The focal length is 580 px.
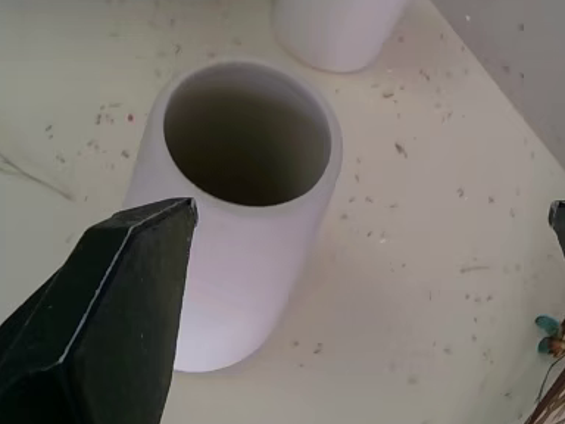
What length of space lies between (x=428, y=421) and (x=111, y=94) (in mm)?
237

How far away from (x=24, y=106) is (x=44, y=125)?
0.60 inches

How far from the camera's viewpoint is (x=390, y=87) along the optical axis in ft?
1.252

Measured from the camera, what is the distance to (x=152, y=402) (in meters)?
0.081

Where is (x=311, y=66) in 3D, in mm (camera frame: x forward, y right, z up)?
(368, 19, 93)

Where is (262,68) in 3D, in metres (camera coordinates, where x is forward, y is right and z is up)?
(0.188, -0.006, 0.047)

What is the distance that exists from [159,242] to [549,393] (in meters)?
0.276

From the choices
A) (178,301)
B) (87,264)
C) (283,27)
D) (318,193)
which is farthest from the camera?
(283,27)

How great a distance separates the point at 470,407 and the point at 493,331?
4.5 centimetres

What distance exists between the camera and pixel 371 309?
1.008ft

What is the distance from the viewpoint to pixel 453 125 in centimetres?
38.2

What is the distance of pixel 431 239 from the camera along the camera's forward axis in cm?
33.7

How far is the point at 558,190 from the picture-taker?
0.380 meters

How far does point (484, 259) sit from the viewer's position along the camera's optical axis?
34.0 centimetres

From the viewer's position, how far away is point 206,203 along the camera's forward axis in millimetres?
164

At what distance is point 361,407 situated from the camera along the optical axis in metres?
0.285

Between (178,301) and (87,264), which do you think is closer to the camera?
(87,264)

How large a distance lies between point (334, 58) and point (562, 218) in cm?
27.6

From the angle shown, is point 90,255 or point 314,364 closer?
point 90,255

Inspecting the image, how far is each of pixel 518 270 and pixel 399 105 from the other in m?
0.128

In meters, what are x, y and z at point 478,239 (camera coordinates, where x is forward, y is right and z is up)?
(0.346, 0.118, -0.016)

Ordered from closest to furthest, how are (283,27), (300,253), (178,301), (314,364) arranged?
(178,301), (300,253), (314,364), (283,27)

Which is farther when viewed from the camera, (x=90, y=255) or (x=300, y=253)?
(x=300, y=253)
